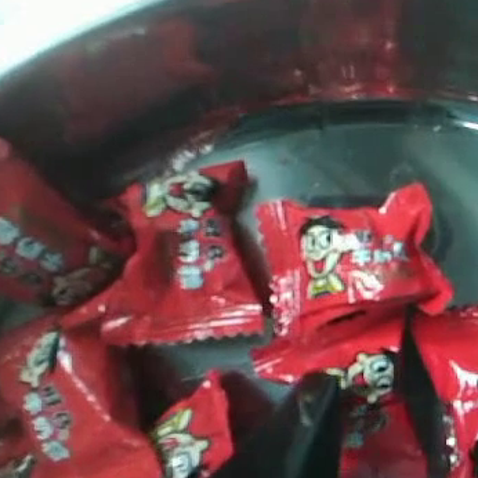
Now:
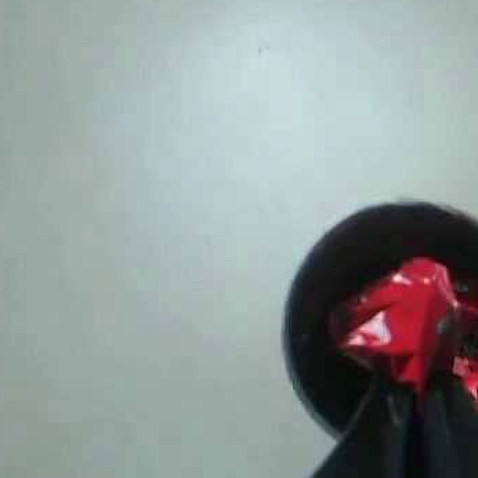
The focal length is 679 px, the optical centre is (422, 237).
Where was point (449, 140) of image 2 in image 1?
out of view
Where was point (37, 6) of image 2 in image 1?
out of view
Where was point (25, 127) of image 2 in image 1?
out of view
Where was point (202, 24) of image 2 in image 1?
out of view
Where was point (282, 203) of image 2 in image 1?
out of view
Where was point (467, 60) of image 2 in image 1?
out of view
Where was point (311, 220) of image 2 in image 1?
out of view
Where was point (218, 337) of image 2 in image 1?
out of view
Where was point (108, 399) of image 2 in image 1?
out of view
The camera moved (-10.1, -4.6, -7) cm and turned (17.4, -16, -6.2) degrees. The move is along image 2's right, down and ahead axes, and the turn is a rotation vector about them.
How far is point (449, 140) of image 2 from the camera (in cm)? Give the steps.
Same point in image 1: out of view, so can't triangulate
Depth by eye ≈ 27.0 cm
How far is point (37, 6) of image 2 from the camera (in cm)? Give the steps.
Same point in image 1: out of view, so can't triangulate
Depth by eye ≈ 32.9 cm
